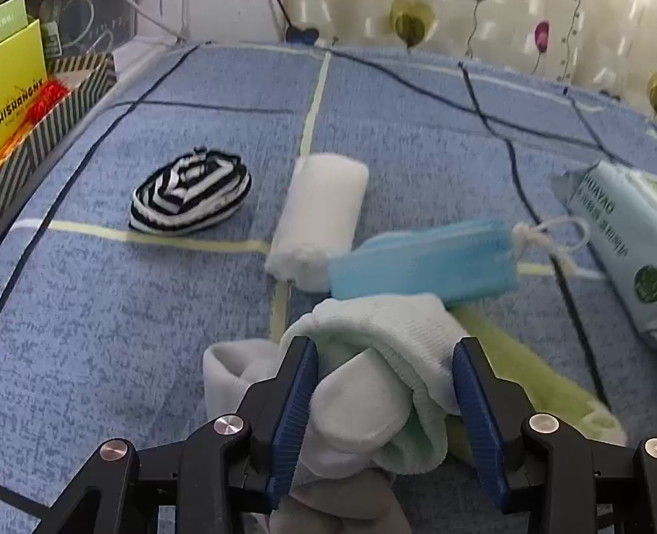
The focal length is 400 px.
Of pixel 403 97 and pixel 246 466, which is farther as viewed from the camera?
pixel 403 97

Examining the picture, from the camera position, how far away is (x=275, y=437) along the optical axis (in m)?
0.08

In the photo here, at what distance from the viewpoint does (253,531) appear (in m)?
0.12

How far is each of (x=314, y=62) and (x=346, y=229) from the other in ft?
0.94

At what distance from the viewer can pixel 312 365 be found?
0.11 metres

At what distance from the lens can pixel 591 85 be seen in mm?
474

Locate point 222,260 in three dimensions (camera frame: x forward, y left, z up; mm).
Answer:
(209, 57, 3)

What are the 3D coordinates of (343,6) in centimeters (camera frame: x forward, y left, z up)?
(42.8, -0.9, 33.0)

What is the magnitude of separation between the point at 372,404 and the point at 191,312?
115mm

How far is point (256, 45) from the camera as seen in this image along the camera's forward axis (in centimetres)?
42.6

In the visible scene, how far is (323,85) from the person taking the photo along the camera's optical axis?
1.210ft

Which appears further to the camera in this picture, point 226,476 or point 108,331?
point 108,331

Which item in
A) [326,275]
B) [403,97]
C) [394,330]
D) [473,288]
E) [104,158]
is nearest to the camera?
[394,330]

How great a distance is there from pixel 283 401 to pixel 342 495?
0.04m

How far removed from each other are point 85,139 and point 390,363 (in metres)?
0.30

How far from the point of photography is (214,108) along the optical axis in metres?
0.31

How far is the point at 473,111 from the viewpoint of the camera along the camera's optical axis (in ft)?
1.23

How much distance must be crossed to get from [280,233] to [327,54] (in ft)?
1.07

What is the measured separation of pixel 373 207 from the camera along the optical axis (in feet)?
0.81

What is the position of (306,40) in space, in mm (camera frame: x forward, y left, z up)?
(477, 38, 305)

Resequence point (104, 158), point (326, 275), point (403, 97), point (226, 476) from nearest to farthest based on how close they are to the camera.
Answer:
point (226, 476) → point (326, 275) → point (104, 158) → point (403, 97)

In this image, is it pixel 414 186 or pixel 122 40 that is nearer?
pixel 414 186

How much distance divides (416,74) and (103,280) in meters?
0.39
